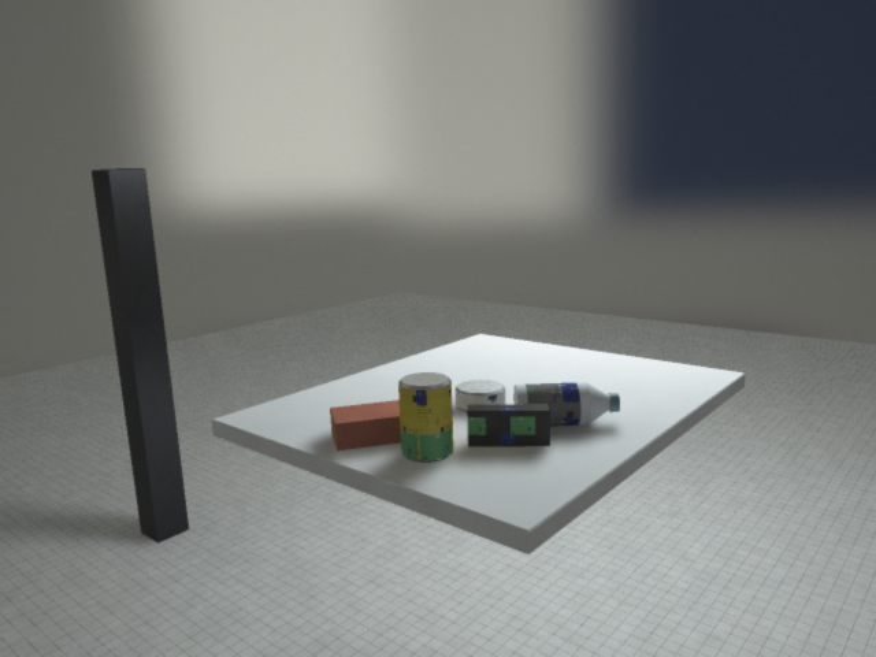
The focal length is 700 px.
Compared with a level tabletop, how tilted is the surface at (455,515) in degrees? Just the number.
89
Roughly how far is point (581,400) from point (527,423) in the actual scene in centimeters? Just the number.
10.5
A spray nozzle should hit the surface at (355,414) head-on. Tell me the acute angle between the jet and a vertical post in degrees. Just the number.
1
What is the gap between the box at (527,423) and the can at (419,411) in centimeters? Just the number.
2.4
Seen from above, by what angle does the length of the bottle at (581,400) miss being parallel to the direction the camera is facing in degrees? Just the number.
90
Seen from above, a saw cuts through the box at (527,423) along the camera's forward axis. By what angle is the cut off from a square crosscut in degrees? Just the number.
4
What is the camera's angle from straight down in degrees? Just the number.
78
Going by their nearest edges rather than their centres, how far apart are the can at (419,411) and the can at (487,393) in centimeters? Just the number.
13.8
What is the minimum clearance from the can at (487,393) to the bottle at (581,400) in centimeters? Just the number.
4.2
